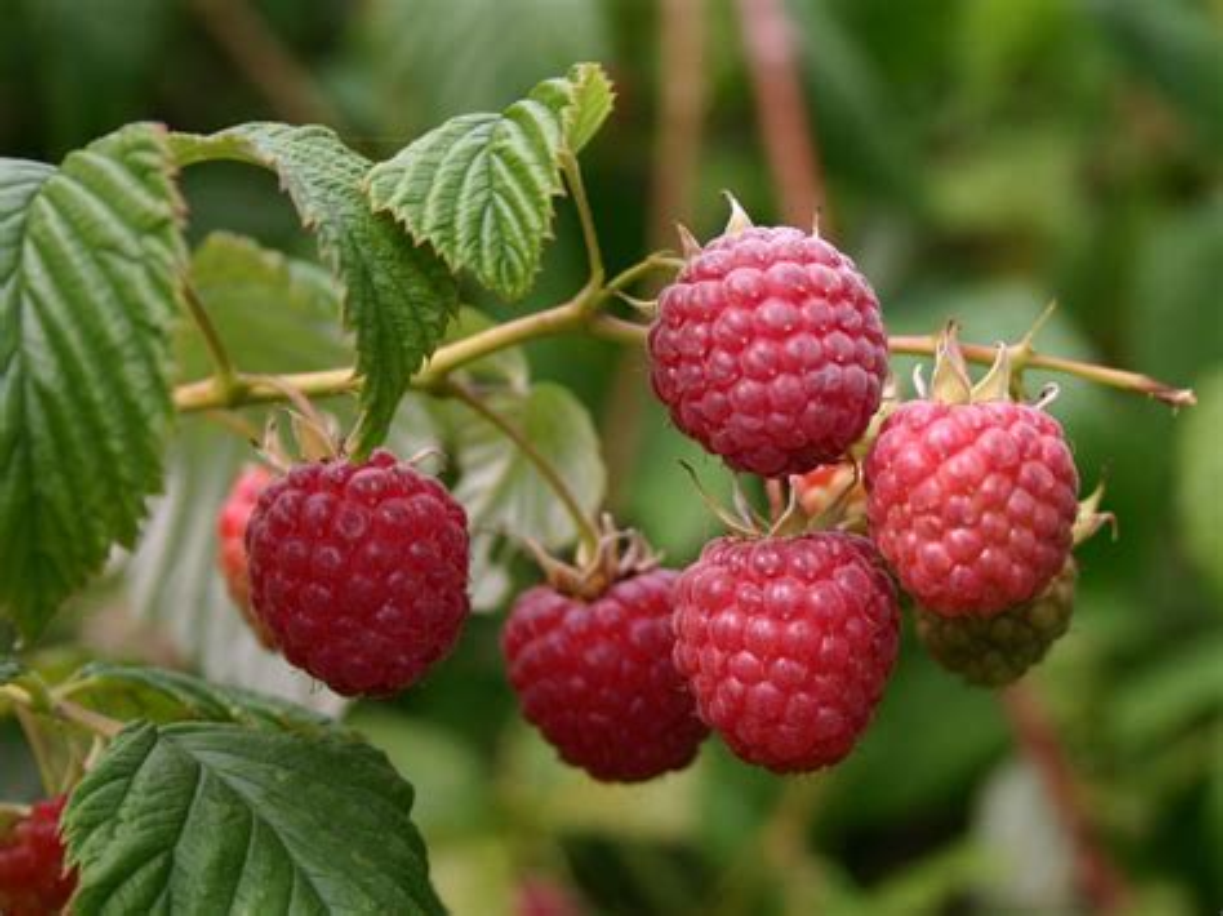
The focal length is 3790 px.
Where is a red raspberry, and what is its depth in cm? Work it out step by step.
Pixel: (770, 352)
Opposite edges: (731, 236), (808, 468)
Size in pixels = sqrt((808 - 731)^2 + (468 - 236)^2) = 244 px
Physical size: about 2.1 cm
Distance from the camera = focal length * physical size / size in pixels = 3790 * 2.1 / 244 = 32.6 cm
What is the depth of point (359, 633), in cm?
33.2
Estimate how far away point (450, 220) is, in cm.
31.9
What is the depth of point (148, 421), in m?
0.302
